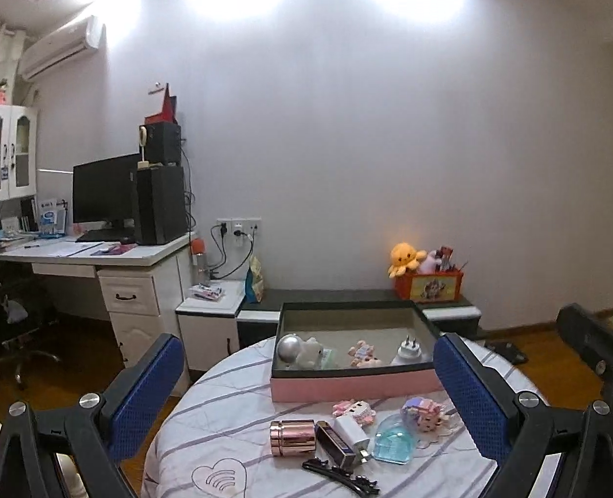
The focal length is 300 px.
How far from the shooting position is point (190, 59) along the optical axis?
133.9 cm

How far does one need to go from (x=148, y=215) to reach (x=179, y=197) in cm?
21.7

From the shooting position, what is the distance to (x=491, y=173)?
141.9 centimetres

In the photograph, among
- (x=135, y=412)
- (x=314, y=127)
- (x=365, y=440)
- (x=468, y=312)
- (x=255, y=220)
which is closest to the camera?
(x=135, y=412)

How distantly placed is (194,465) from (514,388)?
1.501 ft

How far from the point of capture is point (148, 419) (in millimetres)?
73

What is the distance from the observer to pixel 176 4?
4.096 ft

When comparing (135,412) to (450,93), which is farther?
(450,93)

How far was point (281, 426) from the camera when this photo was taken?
29.2 cm

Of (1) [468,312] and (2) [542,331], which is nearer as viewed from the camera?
(1) [468,312]

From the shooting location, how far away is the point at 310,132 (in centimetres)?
141.7

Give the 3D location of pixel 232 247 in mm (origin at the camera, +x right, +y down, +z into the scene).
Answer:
(-384, -9, 1545)

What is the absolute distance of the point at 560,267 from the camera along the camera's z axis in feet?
4.972

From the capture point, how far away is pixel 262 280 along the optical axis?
4.869 ft

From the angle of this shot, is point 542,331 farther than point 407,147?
Yes

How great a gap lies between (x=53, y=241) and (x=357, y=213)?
1.810m

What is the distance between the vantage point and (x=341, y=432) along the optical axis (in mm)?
295

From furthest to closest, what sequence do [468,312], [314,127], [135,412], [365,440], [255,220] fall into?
[255,220] > [314,127] > [468,312] > [365,440] > [135,412]

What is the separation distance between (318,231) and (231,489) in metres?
1.346

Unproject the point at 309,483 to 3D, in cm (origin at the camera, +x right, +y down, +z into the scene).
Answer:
(0.3, 24.5, 24.6)

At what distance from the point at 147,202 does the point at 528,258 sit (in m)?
2.123

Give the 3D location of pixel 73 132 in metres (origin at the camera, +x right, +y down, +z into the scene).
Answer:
(-1.531, -0.768, 1.433)

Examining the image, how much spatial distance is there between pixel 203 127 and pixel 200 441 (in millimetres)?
1479
